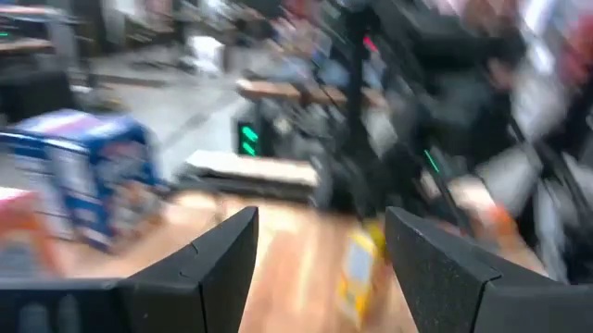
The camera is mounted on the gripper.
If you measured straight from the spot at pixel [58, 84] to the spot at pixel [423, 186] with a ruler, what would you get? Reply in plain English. Estimated: 3612mm.
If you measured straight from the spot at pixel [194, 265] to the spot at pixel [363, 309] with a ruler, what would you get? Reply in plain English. Estimated: 378mm.
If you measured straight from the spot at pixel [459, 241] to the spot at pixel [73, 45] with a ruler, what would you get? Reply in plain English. Estimated: 4895mm.
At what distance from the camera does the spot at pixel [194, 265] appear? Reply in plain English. That's 64mm.
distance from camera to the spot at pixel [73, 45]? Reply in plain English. It's 3726mm away.
